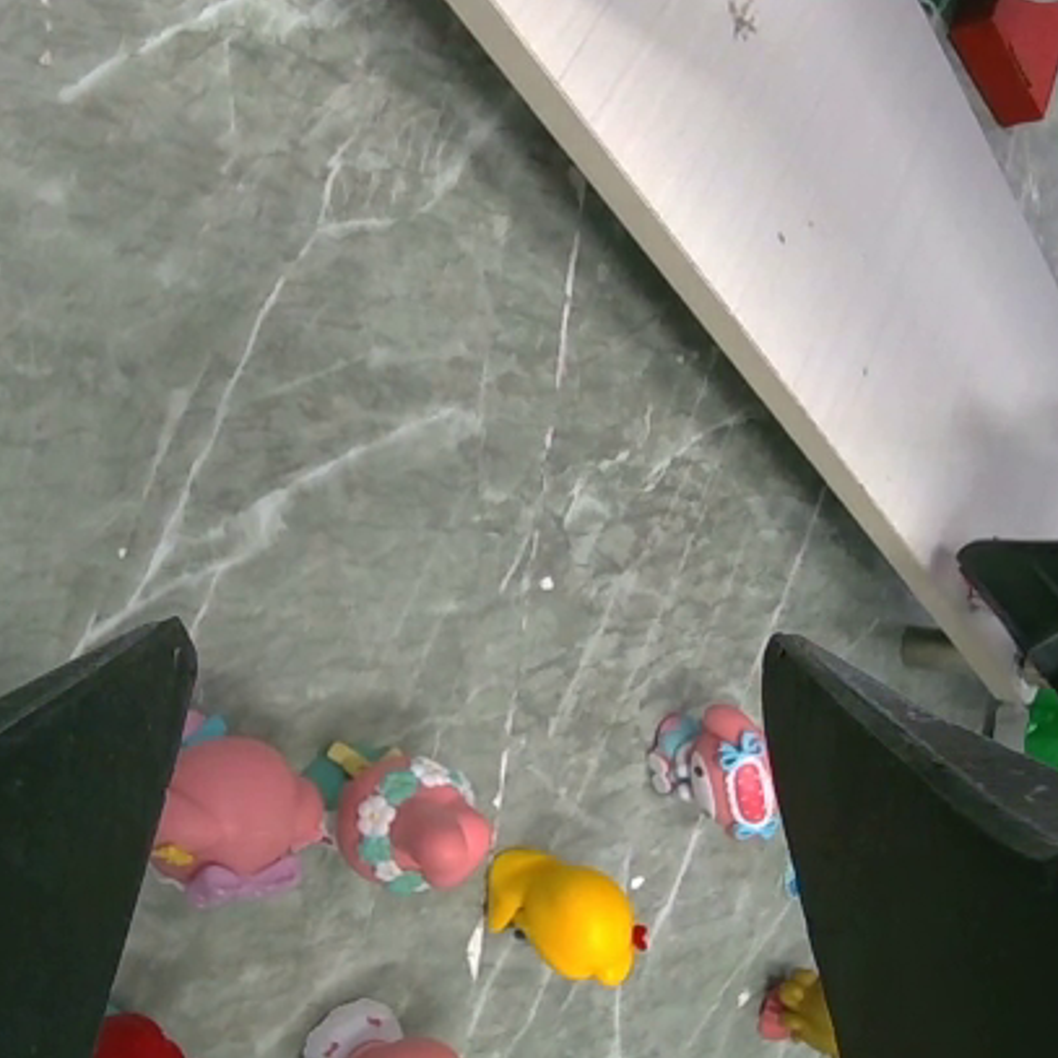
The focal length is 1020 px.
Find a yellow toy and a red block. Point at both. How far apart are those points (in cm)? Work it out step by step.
Yellow toy: pixel (570, 911), depth ≈ 35.3 cm
Red block: pixel (1009, 40), depth ≈ 58.1 cm
Offset in the image plane ≈ 49.3 cm
Depth offset = 58.1 − 35.3 = 22.8 cm
Distance = √(offset in the image plane² + depth offset²) = √(49.3² + 22.8²) = 54.3 cm
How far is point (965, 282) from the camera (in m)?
0.47
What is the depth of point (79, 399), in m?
0.28
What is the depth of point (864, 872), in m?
0.10
